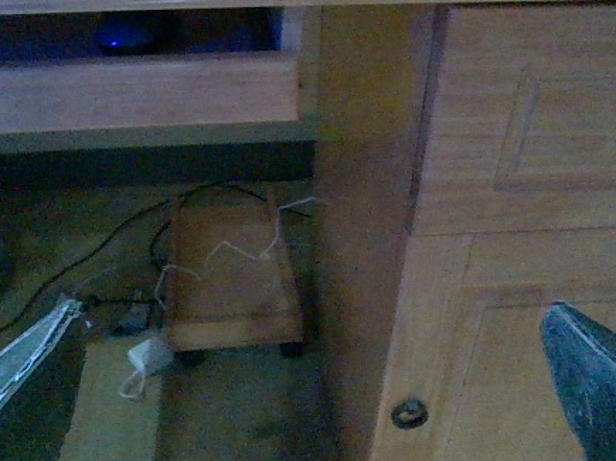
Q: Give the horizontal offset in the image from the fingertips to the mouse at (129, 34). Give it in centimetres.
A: left: 10.2
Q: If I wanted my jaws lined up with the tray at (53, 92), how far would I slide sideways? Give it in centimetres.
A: left: 15.3
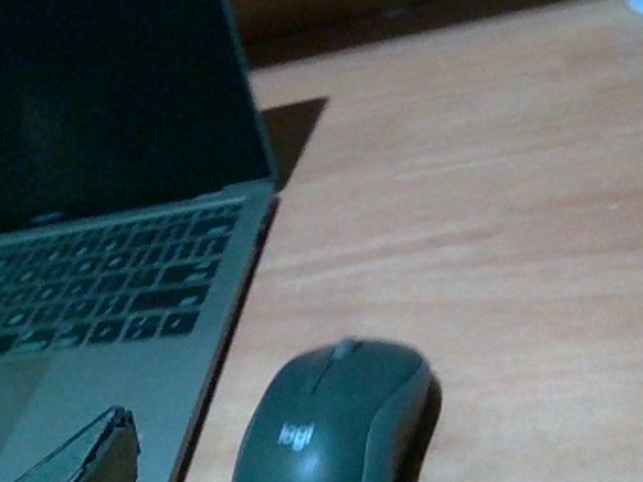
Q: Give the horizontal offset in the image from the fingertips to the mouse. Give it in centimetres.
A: left: 2.1
